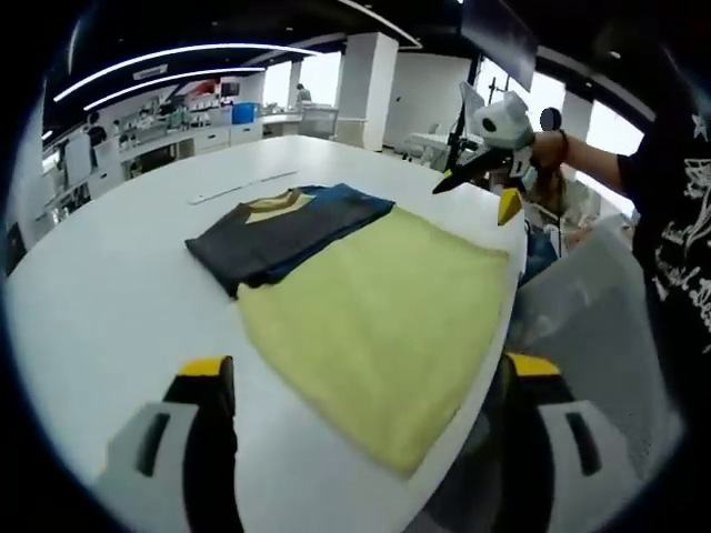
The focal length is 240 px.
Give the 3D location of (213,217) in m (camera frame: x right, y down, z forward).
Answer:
(-0.276, -0.081, 0.358)

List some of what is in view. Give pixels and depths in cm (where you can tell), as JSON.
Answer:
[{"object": "yellow template", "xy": [371, 322], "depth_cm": 23.0}, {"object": "table", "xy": [100, 289]}]

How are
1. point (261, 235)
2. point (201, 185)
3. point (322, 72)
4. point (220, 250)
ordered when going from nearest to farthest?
point (220, 250) → point (261, 235) → point (201, 185) → point (322, 72)

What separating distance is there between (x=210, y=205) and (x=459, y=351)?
1.604ft

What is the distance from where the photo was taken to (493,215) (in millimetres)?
528

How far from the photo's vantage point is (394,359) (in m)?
0.20

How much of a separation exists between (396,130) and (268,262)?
18.299 feet

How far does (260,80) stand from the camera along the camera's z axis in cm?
482.8

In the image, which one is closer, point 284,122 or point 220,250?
point 220,250

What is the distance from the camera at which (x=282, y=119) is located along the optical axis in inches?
97.72

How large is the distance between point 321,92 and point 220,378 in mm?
6301

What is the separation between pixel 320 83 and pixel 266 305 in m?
6.31

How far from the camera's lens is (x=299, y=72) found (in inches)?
183.27

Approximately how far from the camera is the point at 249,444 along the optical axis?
116mm

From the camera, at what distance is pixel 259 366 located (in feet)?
0.56

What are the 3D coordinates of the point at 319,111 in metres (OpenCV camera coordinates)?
(-0.562, -1.837, 2.415)

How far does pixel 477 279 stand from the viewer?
1.009ft

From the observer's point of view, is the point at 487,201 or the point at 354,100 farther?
the point at 354,100
